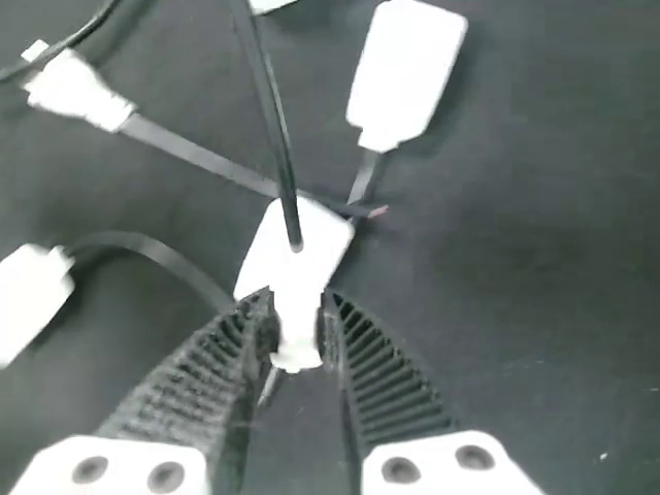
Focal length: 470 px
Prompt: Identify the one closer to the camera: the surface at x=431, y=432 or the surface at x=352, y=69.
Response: The surface at x=431, y=432.

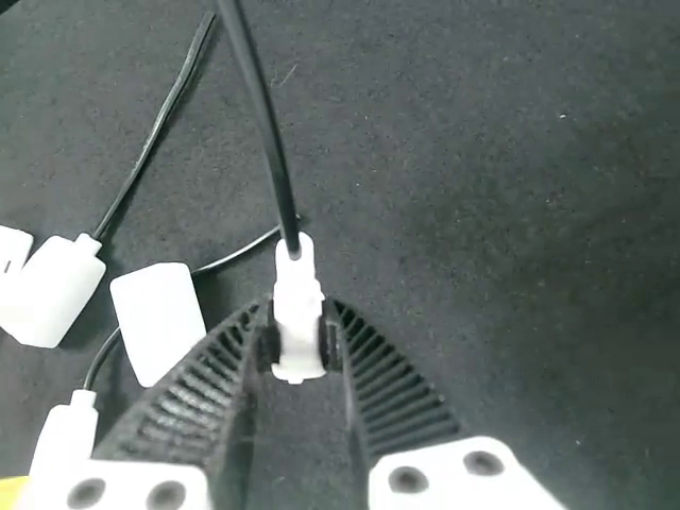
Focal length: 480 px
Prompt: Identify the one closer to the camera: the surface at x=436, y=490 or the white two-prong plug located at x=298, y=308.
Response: The surface at x=436, y=490.

